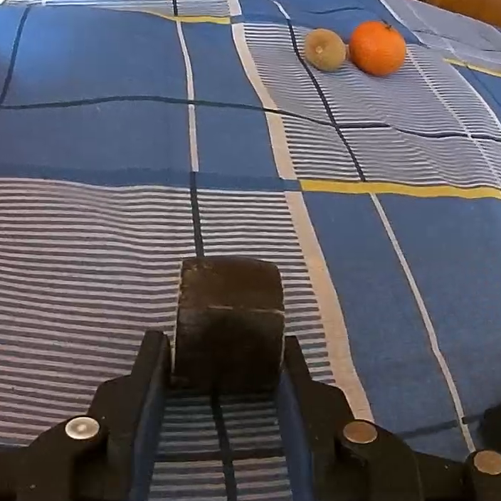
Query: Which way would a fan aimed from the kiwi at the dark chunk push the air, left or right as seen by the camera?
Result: Left.
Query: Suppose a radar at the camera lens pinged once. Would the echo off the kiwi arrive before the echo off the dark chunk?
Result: No.
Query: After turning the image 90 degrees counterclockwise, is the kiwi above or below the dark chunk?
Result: Above.
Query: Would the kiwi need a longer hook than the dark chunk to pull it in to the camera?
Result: Yes.
